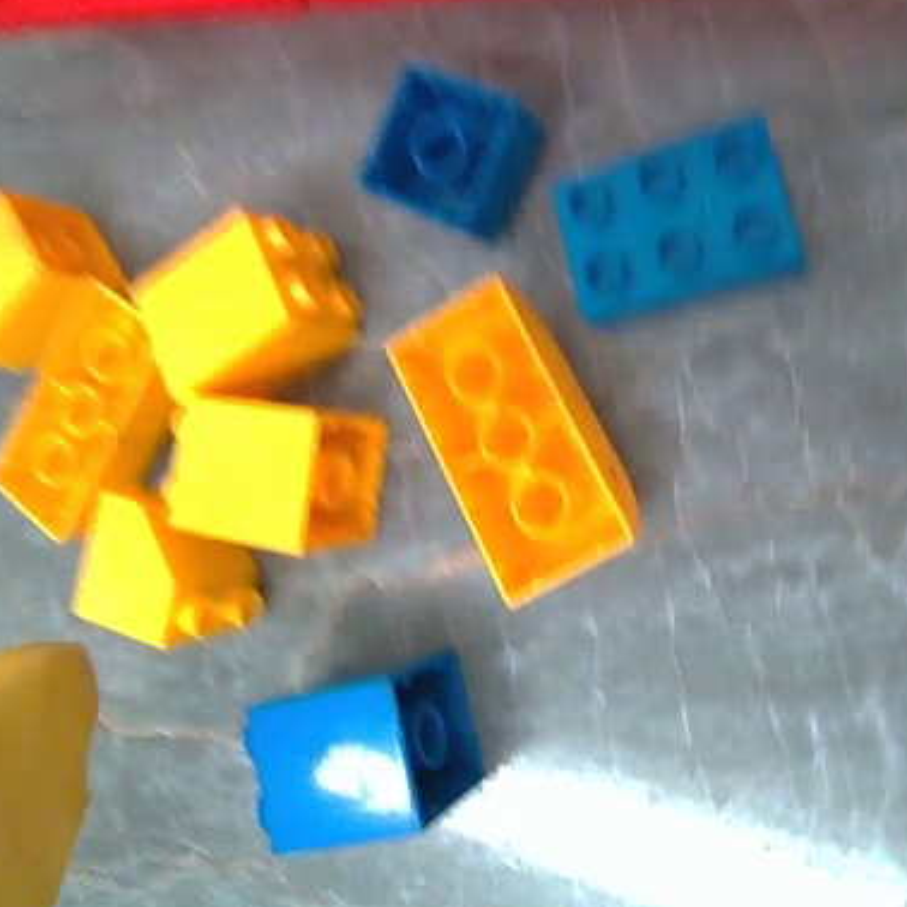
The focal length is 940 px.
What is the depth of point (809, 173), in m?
0.206
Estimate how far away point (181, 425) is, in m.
0.223
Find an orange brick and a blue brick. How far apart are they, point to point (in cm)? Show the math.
Orange brick: at (509, 440), depth ≈ 20.4 cm
Blue brick: at (368, 752), depth ≈ 19.4 cm
Difference in the image plane ≈ 7.0 cm
Depth difference = 20.4 - 19.4 = 1.0 cm
Distance = √(difference in the image plane² + depth difference²) = √(7.0² + 1.0²) = 7.1 cm
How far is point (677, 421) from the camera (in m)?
0.211
